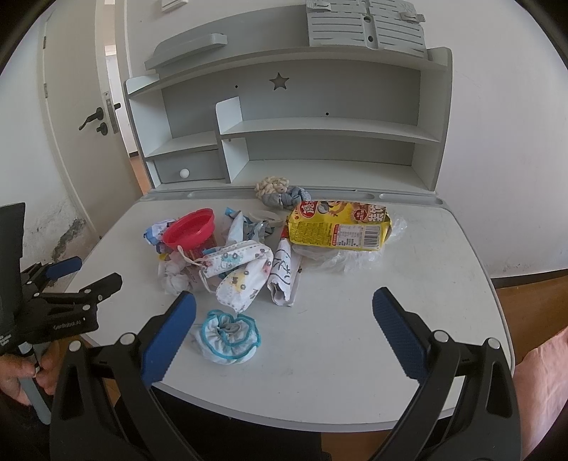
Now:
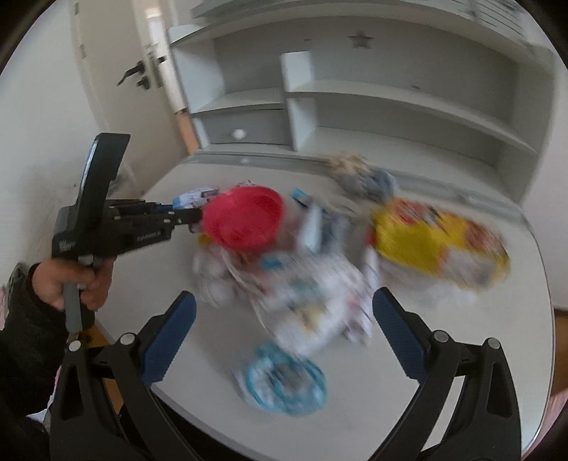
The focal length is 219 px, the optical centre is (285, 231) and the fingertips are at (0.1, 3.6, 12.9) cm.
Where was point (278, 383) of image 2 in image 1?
[224, 333]
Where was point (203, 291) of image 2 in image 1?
[167, 284]
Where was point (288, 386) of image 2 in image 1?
[232, 335]
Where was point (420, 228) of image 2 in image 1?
[315, 217]
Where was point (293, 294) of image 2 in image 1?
[224, 265]
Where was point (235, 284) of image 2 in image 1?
[189, 278]
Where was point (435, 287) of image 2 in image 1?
[337, 257]
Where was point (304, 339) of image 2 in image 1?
[236, 295]
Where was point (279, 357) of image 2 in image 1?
[224, 316]
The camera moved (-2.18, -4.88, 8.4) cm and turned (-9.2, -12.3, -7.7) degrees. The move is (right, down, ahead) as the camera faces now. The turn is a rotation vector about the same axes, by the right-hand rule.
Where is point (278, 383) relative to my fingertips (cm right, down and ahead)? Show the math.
Match in image 1: (224, 333)
Lens distortion: too large to triangulate
Estimated depth ≈ 13.1 cm
Right of the camera ≈ -0.5 cm
Down from the camera ≈ 11.1 cm
Offset = (right, down, depth) - fingertips = (-0.5, 11.1, 13.1) - (0.1, 3.6, 12.9) = (-0.6, 7.5, 0.2) cm
Between the fingers? no
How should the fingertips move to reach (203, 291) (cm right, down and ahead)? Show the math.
Match in image 1: (167, 284)
Lens distortion: large, but it has little effect on this depth
Without the rotation = (167, 284) rotated by (9.2, 12.3, 7.7) degrees = (221, 233)
Disparity in y = 233 - 291 = -58 px
Pixels from centre = 233 - 231 = 2 px
Depth = (focal length · move down - pixels from centre · move ahead) / disparity = (219 · (-4.88) - 2 · 8.4) / (-58) = (-1068.72 - 16.8) / (-58) = -1085.52 / (-58) = 18.7 cm
Right of the camera ≈ -7.7 cm
Down from the camera ≈ 5.5 cm
Offset = (right, down, depth) - fingertips = (-7.7, 5.5, 18.7) - (0.1, 3.6, 12.9) = (-7.8, 1.9, 5.8) cm
Between the fingers? no
